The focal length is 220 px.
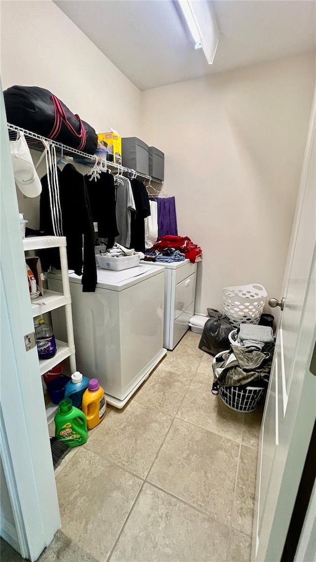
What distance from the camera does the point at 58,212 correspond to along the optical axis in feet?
4.88

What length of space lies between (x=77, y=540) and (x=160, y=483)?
1.37 ft

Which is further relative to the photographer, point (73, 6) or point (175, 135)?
point (175, 135)

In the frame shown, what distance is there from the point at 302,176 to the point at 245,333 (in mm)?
1383

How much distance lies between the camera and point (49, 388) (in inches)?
61.9

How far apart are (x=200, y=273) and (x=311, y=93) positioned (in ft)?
6.52

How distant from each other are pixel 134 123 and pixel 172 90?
0.55 m

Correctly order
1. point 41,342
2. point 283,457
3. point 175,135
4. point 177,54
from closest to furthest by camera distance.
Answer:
point 283,457
point 41,342
point 177,54
point 175,135

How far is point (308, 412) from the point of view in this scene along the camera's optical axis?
18.0 inches

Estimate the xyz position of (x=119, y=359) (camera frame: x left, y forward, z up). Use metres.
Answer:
(0.27, 1.54, -0.55)

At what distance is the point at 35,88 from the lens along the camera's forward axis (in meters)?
1.26

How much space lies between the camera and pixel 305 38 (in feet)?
6.10

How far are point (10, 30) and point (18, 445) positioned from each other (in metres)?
2.25

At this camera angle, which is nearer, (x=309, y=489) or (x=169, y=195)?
(x=309, y=489)

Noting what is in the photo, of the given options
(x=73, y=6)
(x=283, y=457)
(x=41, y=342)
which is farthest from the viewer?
(x=73, y=6)

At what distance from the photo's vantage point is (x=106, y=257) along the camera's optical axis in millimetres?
1806

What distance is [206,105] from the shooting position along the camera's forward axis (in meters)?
2.42

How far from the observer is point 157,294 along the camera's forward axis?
1.91m

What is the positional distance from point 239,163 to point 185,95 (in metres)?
0.99

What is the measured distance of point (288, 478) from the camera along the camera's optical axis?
0.51 metres

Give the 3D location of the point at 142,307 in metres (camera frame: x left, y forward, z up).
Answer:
(0.12, 1.71, -0.20)

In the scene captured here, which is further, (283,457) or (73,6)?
(73,6)

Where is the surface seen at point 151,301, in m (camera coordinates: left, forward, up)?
(0.05, 1.83, -0.16)
